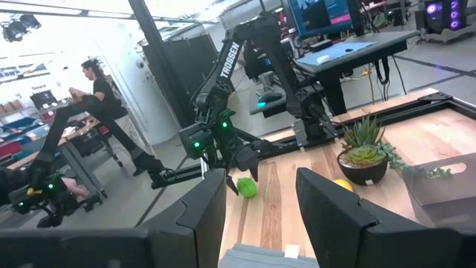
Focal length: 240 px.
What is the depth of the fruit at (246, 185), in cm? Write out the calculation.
Physical span ≈ 5.2 cm
Opposite edges: (246, 177), (246, 197)
Span in the image = 197 − 177 = 20 px
Depth = focal length × physical span ÷ span in the image = 240 × 5.2 ÷ 20 = 62.4 cm
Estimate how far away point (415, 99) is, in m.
0.751
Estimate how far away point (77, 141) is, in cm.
357.6
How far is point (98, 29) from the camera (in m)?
3.673
